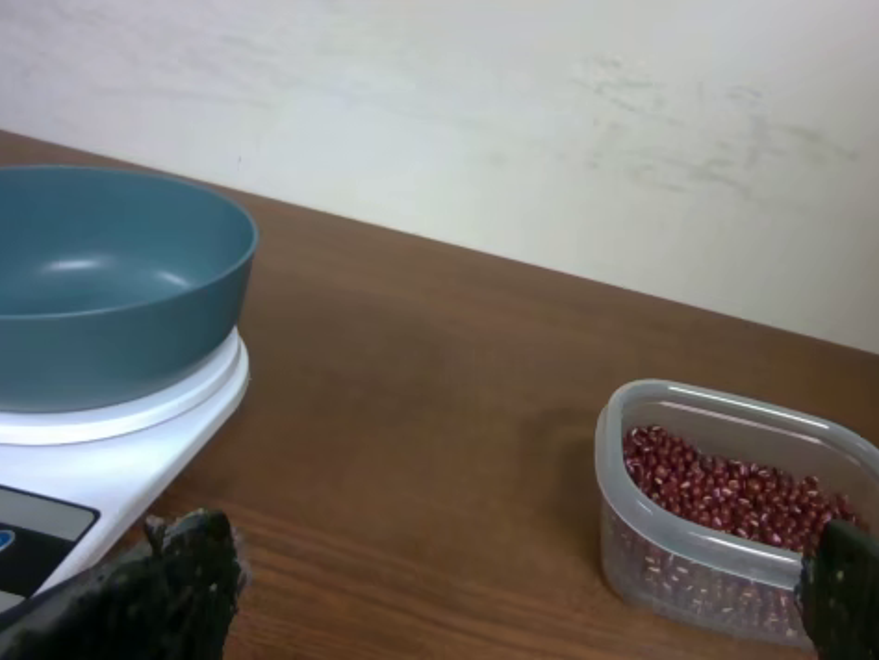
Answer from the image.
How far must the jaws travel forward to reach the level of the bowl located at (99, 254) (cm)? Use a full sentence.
The approach depth from the fingertips to the bowl located at (99, 254) is about 26.4 cm.

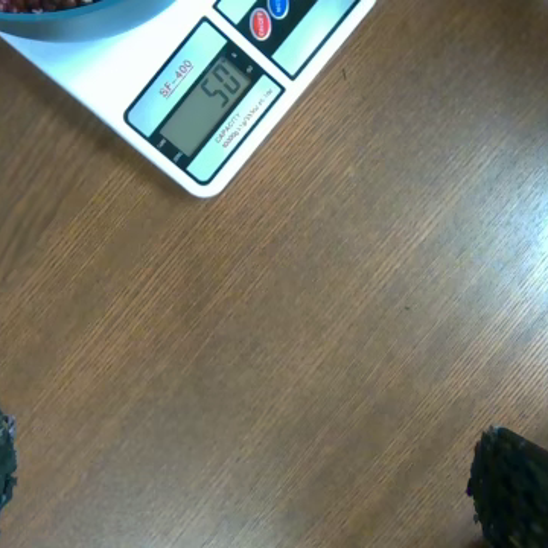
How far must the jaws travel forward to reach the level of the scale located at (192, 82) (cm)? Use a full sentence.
The approach depth from the fingertips to the scale located at (192, 82) is about 20.1 cm.

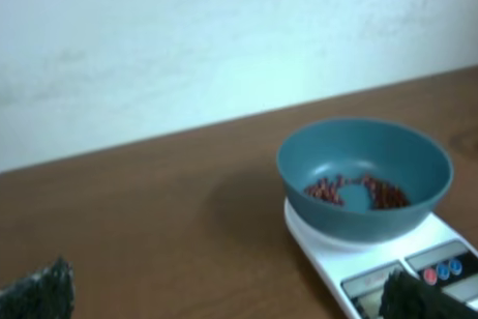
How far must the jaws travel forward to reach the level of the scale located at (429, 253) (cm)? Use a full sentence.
The approach depth from the fingertips to the scale located at (429, 253) is about 18.9 cm.

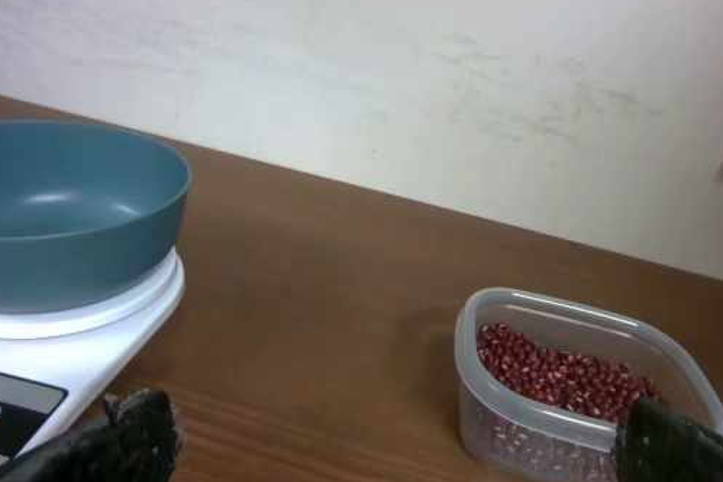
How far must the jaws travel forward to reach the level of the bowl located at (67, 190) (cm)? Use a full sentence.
The approach depth from the fingertips to the bowl located at (67, 190) is about 26.4 cm.

